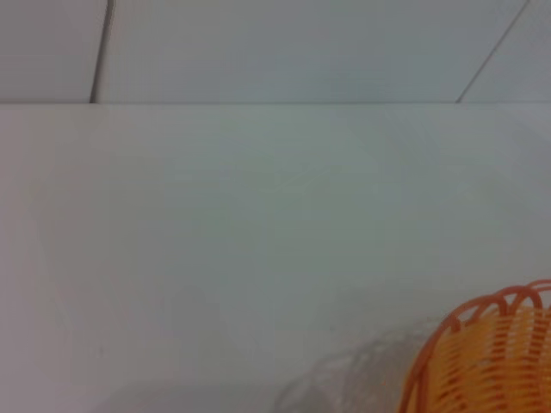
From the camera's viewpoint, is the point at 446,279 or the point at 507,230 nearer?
the point at 446,279

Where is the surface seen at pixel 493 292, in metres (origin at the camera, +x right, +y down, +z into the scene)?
(0.143, 0.054, 0.339)

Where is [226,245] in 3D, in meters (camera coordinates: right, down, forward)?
(-0.023, 0.020, 0.286)

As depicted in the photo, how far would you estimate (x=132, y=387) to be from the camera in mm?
211

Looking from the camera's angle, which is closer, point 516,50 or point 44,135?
point 44,135

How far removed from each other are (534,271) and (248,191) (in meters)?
0.213

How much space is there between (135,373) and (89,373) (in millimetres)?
18

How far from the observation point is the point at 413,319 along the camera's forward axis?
0.296 m

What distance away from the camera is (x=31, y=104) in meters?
0.313

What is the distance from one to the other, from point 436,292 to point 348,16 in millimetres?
204

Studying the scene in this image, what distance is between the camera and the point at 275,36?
36.2cm

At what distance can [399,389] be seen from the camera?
0.844ft

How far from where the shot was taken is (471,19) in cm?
45.5

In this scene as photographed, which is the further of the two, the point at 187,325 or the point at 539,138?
the point at 539,138

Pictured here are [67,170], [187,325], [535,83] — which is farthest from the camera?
[535,83]

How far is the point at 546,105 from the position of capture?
25.80 inches

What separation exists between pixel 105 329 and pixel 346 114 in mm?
292

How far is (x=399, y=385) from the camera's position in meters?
0.259

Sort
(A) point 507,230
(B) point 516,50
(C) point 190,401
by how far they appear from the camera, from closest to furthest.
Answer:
(C) point 190,401
(A) point 507,230
(B) point 516,50

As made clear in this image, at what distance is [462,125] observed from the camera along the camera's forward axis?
0.518m

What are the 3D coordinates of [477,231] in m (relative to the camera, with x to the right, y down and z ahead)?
(0.152, 0.016, 0.387)

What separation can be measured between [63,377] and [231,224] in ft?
0.409

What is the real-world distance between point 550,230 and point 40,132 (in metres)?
0.383
